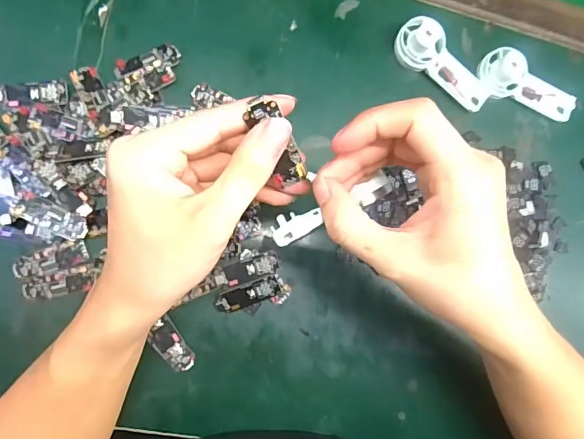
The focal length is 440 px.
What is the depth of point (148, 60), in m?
0.339
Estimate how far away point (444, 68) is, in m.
0.357
